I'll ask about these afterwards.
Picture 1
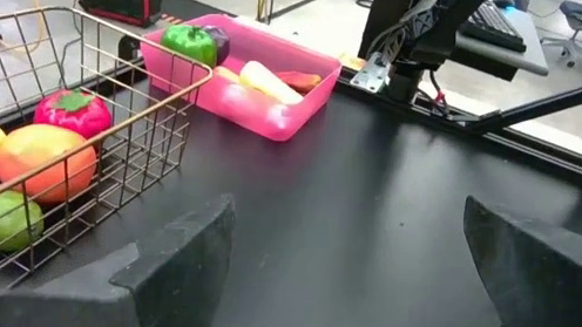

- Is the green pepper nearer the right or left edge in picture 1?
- Left
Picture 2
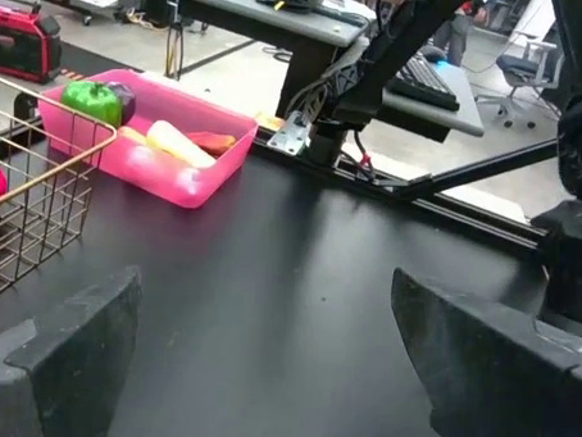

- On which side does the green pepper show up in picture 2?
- Left
